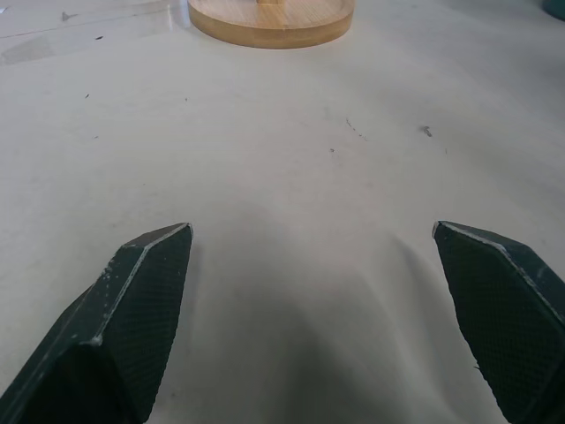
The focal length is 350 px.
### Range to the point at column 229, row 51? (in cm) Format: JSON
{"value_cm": 23.2}

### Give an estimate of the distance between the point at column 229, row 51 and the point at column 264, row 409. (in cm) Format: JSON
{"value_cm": 21.6}

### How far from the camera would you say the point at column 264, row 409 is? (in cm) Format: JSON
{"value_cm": 8.9}

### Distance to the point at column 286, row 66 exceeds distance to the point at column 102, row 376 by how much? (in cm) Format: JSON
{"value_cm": 16.2}

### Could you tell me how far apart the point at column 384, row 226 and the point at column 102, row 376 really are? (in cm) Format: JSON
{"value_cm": 10.4}

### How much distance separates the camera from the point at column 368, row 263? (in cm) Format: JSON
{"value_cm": 12.0}

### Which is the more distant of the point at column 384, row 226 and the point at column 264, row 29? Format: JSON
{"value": "point at column 264, row 29"}

